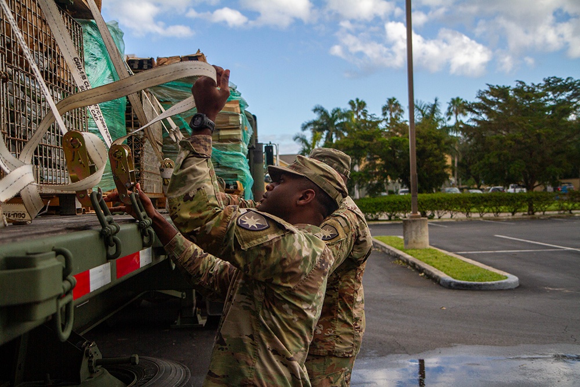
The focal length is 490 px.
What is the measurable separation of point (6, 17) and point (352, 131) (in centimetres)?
2731

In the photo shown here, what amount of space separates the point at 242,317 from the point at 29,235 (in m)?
0.71

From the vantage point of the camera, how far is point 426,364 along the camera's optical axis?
4395 mm

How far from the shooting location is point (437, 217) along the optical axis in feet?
78.7

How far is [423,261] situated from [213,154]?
596 centimetres

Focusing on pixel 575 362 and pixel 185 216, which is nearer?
pixel 185 216

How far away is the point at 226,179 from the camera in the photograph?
4797mm

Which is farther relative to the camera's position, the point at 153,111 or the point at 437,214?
the point at 437,214

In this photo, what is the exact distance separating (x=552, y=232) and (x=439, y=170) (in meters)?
11.1

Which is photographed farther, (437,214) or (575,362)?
(437,214)

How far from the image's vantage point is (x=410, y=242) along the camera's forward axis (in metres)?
11.2

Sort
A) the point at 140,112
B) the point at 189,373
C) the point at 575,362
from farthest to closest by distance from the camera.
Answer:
the point at 575,362
the point at 189,373
the point at 140,112

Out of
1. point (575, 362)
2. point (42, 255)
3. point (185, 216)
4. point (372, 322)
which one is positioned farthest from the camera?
point (372, 322)

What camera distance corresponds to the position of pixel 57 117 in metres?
1.74

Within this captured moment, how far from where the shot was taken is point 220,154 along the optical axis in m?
4.72

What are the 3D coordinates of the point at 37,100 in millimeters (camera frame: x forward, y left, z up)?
(2365, 1211, 445)

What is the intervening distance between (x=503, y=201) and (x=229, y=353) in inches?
951

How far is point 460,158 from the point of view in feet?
178

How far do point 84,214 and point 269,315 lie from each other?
1.55m

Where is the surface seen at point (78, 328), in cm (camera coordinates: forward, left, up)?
(257, 111, -70)

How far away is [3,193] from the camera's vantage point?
5.13ft

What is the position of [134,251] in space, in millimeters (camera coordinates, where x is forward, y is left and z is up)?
(1820, 573, -214)

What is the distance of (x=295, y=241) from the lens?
158 centimetres
